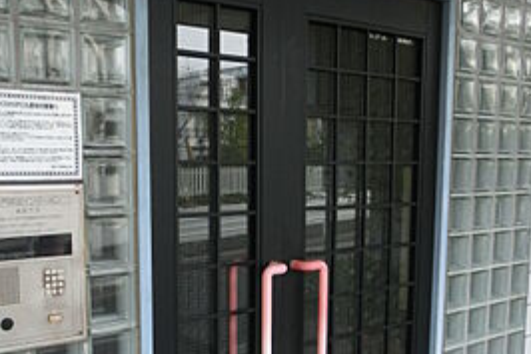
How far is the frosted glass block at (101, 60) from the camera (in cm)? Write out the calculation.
Edges: (105, 35), (105, 86)
True span ≈ 13.2 cm
Apparent span = 86 - 35 = 51 px
Focal length ≈ 660 px
Distance = focal length * true span / apparent span = 660 * 13.2 / 51 = 170.8 cm
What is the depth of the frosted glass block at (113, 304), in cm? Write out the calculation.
Edges: (111, 274), (111, 324)
True span ≈ 13.9 cm
Apparent span = 324 - 274 = 50 px
Distance = focal length * true span / apparent span = 660 * 13.9 / 50 = 183.5 cm
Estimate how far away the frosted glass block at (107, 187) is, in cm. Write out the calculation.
Edges: (107, 158), (107, 209)
True span ≈ 13.4 cm
Apparent span = 209 - 158 = 51 px
Distance = focal length * true span / apparent span = 660 * 13.4 / 51 = 173.4 cm
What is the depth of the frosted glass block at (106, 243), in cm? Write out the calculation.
Edges: (109, 218), (109, 262)
True span ≈ 12.1 cm
Apparent span = 262 - 218 = 44 px
Distance = focal length * true span / apparent span = 660 * 12.1 / 44 = 181.5 cm
